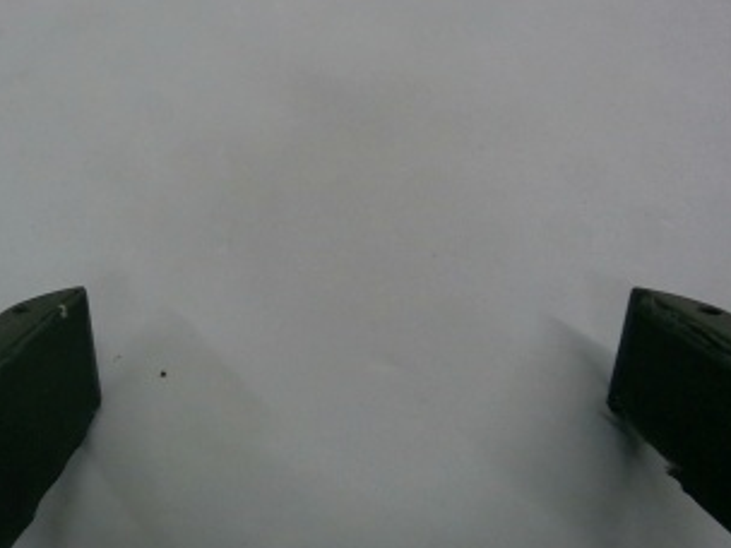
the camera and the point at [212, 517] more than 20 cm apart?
no

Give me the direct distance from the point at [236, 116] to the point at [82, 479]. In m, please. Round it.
0.08 m

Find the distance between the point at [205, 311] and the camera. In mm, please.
101 mm

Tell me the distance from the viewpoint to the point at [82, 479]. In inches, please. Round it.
3 in

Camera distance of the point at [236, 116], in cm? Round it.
12 cm

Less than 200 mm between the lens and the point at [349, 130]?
yes

